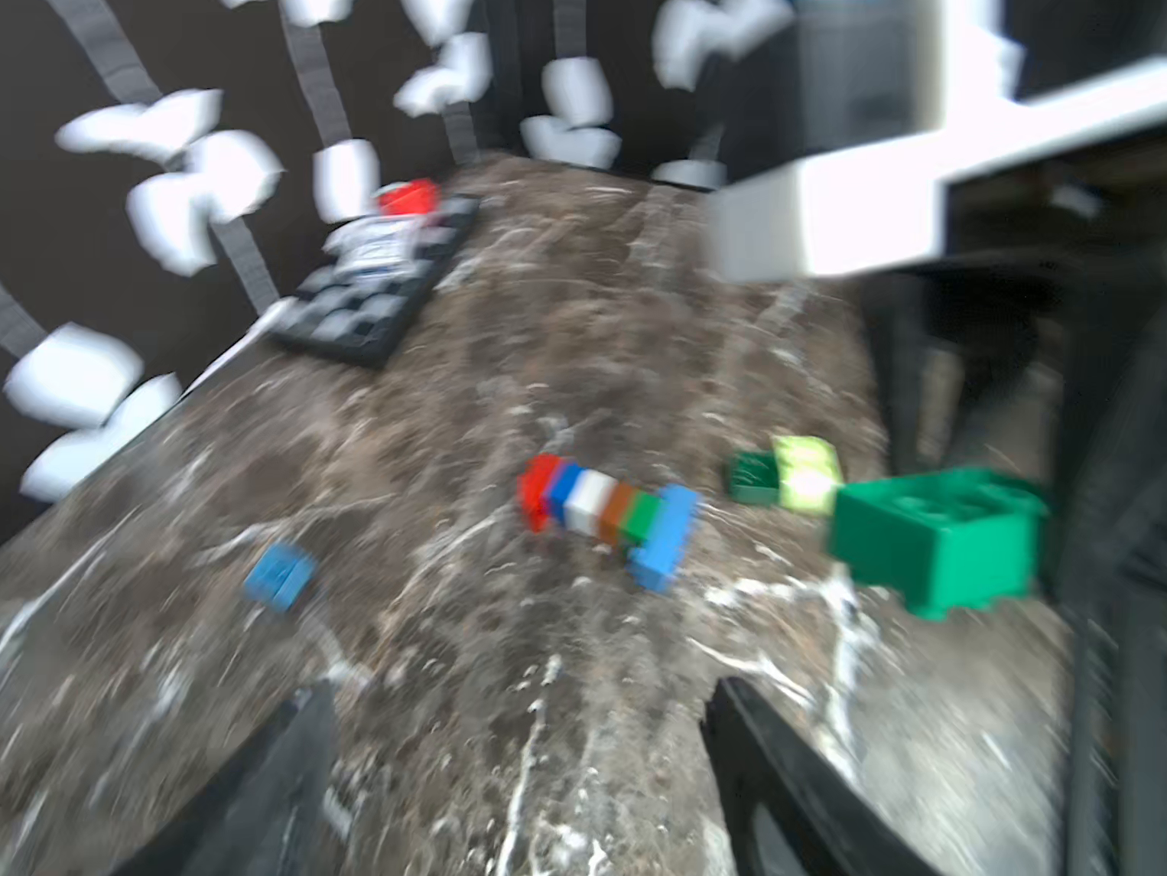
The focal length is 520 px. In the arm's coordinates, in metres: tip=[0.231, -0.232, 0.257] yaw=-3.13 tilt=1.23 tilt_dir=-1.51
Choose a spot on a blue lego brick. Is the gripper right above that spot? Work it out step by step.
Blue lego brick: at (655, 558)
Spot straight below the gripper: (578, 847)
Offset right in the picture ≈ 0.063 m
Offset up in the picture ≈ 0.134 m
Picture right, in the arm's axes = (cos(yaw), sin(yaw)) = (cos(-3.13), sin(-3.13)) = (-1.000, -0.012)
Picture up, in the arm's axes = (-sin(yaw), cos(yaw)) = (0.012, -1.000)
Move = offset right × picture right + offset up × picture up = 0.063 × (-1.000, -0.012) + 0.134 × (0.012, -1.000) = (-0.061, -0.135) m
New position = tip + move = (0.231, -0.232) + (-0.061, -0.135) = (0.170, -0.367) m
Length of the move = √((-0.061)² + (-0.135)²) = 0.148 m
Lined up (within 0.02 m)? 0.148 ≥ 0.02, so no
